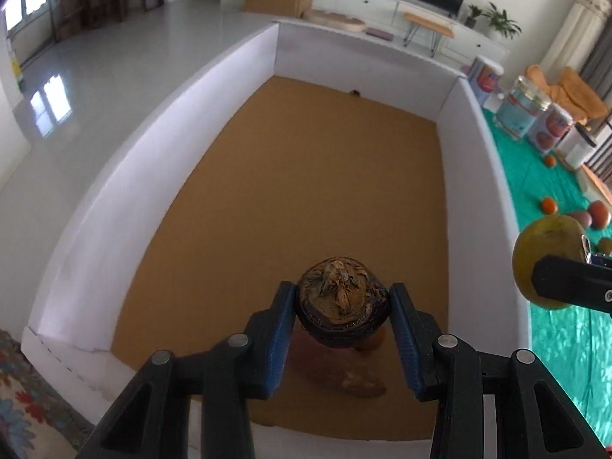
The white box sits 244 mm from the camera.
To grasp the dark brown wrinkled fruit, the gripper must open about 36 mm.
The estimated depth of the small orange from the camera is 185 mm.
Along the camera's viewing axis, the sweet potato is 154 mm out.
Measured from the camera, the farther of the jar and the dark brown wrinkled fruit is the jar.
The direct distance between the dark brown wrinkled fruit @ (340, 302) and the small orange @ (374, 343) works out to 109 mm.
